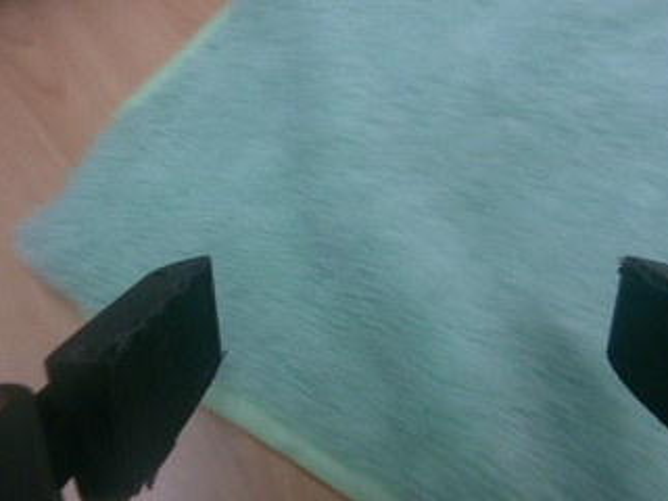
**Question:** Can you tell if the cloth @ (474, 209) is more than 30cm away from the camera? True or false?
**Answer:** false

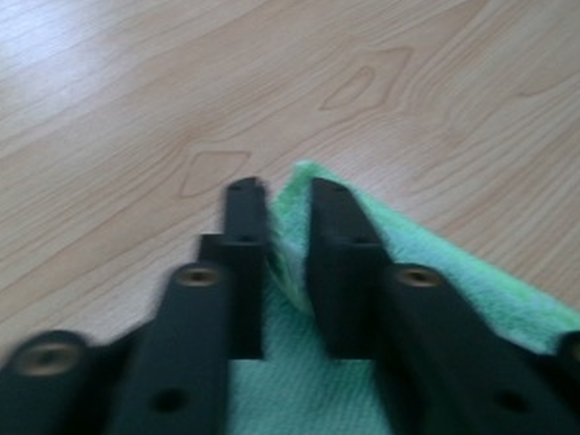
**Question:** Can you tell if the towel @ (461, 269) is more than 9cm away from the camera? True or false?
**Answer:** true

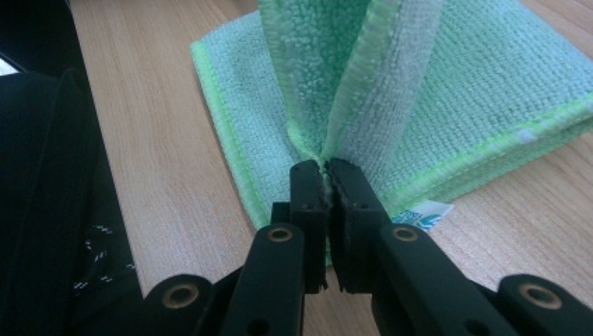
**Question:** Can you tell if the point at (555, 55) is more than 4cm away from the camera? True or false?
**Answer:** true

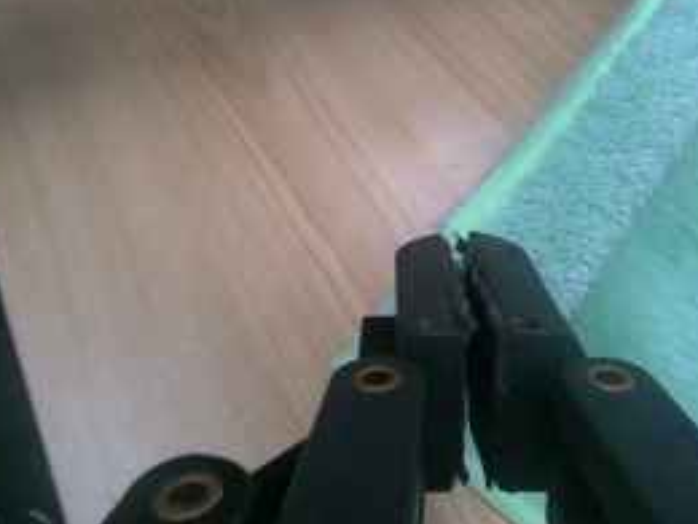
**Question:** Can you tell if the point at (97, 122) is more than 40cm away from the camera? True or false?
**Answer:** false

